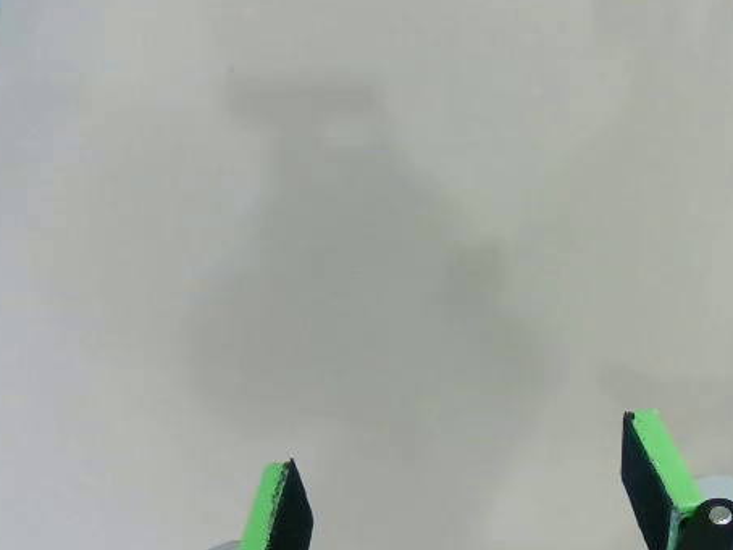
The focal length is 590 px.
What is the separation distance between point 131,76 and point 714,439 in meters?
0.456

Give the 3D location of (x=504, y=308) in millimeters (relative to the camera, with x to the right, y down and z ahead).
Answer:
(81, 19, 337)

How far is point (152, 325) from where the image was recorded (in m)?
0.332

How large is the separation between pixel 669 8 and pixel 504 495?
331 mm

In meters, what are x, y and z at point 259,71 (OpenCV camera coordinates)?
(-0.057, -0.110, 0.299)

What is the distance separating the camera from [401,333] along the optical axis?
338 millimetres

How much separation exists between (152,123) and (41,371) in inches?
6.96

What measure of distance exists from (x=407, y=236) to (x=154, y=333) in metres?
0.160

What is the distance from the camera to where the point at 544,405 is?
35.4cm

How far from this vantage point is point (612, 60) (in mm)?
301

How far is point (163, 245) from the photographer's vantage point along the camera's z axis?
32.1cm

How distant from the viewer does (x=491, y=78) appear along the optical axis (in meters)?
0.303

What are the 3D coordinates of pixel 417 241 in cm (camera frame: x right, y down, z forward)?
(2.8, -1.9, 32.5)

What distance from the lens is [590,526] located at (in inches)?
15.01

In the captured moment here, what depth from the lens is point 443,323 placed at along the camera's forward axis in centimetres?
33.8

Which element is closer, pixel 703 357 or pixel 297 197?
pixel 297 197

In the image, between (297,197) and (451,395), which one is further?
(451,395)

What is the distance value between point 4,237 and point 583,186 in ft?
1.148

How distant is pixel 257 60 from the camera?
0.976 feet

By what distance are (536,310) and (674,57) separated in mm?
177

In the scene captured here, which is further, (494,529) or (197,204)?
(494,529)
